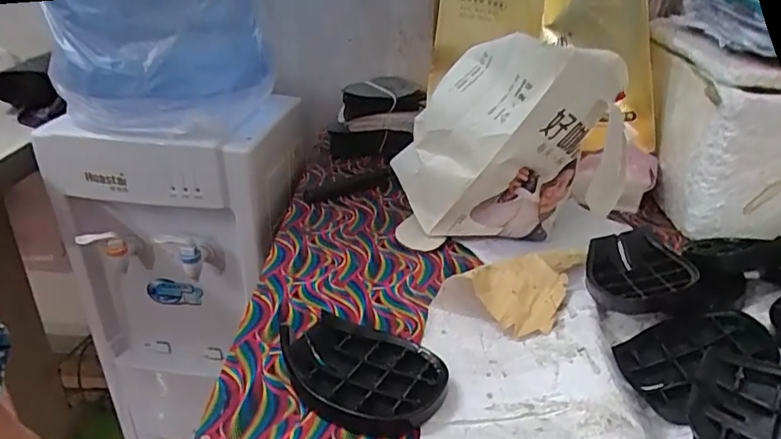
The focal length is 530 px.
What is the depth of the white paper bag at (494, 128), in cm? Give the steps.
Edge pixels: (391, 161), (624, 161)
Real size ≈ 27.5 cm
Apparent size = 624 − 391 = 233 px
Distance = focal length × real size ÷ apparent size = 530 × 27.5 ÷ 233 = 62.6 cm
